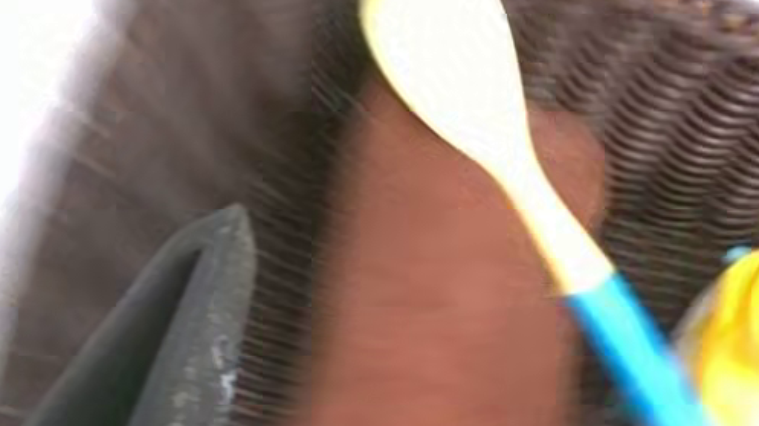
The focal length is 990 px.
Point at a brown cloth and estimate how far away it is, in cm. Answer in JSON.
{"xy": [436, 402], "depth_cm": 27.9}
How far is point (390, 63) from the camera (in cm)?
29.3
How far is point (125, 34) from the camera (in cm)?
25.2
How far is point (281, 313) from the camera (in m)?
0.338
